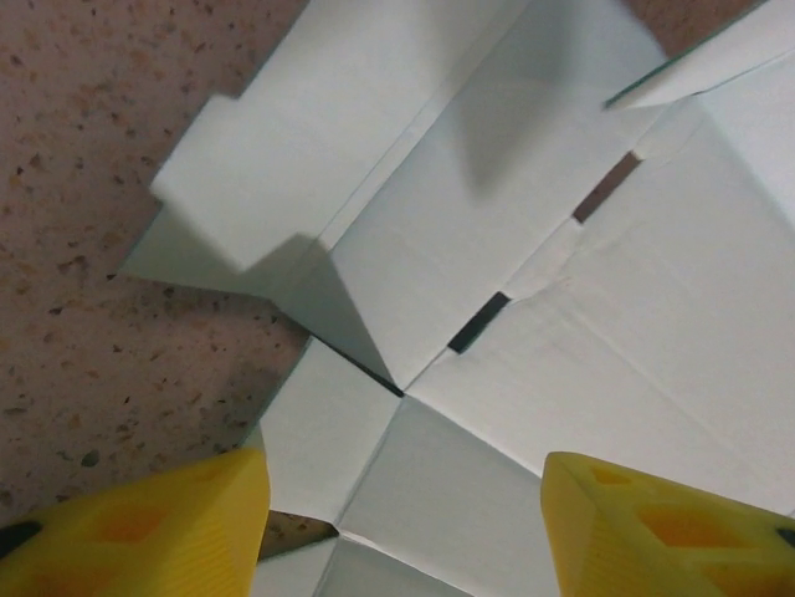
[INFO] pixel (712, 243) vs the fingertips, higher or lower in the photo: higher
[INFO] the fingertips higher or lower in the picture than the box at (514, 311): lower
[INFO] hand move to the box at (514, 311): 0.03 m right, 0.01 m up, 0.05 m forward
